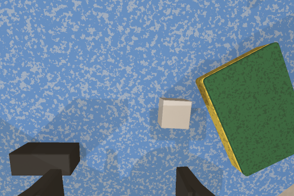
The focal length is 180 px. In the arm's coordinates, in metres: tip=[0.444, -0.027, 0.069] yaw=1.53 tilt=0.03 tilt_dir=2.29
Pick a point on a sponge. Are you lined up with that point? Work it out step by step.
Sponge: at (254, 109)
Spot straight below the gripper: (125, 136)
Gap right in the picture ≈ 0.126 m
Gap up in the picture ≈ 0.033 m
Picture right, in the arm's axes = (cos(yaw), sin(yaw)) = (cos(1.53), sin(1.53)) = (0.041, 0.999)
Picture up, in the arm's axes = (-sin(yaw), cos(yaw)) = (-0.999, 0.041)
Move = gap right × picture right + gap up × picture up = 0.126 × (0.041, 0.999) + 0.033 × (-0.999, 0.041) = (-0.028, 0.127) m
New position = tip + move = (0.444, -0.027) + (-0.028, 0.127) = (0.416, 0.100) m
Distance to move = √((-0.028)² + 0.127²) = 0.130 m
Lined up (within 0.02 m)? 0.130 ≥ 0.02, so no
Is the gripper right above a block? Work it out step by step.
Block: at (174, 113)
Spot straight below the gripper: (125, 136)
Gap right in the picture ≈ 0.048 m
Gap up in the picture ≈ 0.030 m
Picture right, in the arm's axes = (cos(yaw), sin(yaw)) = (cos(1.53), sin(1.53)) = (0.041, 0.999)
Picture up, in the arm's axes = (-sin(yaw), cos(yaw)) = (-0.999, 0.041)
Move = gap right × picture right + gap up × picture up = 0.048 × (0.041, 0.999) + 0.030 × (-0.999, 0.041) = (-0.028, 0.049) m
New position = tip + move = (0.444, -0.027) + (-0.028, 0.049) = (0.416, 0.022) m
Distance to move = √((-0.028)² + 0.049²) = 0.056 m
Lined up (within 0.02 m)? 0.056 ≥ 0.02, so no
